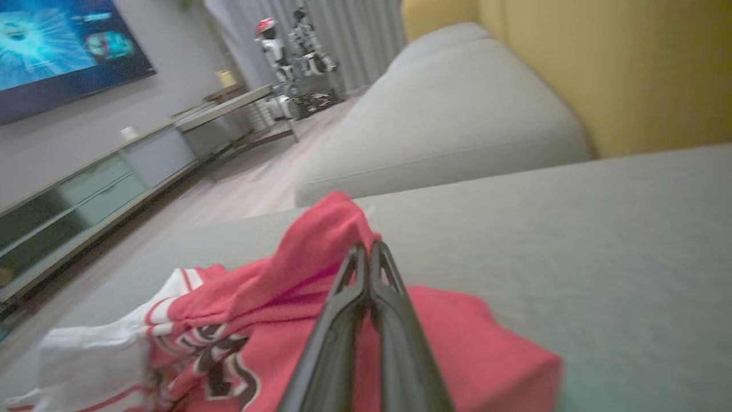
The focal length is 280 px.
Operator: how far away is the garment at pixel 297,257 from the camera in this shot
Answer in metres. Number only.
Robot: 0.137
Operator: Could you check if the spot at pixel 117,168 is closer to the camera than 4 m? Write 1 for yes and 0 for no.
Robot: 1
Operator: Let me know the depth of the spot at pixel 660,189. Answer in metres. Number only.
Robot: 0.206
